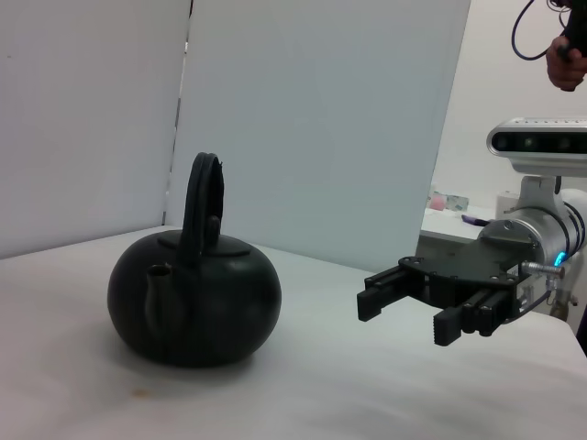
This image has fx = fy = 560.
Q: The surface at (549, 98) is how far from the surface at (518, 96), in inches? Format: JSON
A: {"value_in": 4.1}
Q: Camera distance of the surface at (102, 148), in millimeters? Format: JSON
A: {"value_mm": 727}
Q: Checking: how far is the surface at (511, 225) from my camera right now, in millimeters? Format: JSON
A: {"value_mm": 413}
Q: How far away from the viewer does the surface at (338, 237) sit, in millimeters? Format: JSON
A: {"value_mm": 829}
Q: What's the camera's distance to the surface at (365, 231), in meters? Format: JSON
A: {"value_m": 0.815}
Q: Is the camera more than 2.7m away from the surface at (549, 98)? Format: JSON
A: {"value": false}
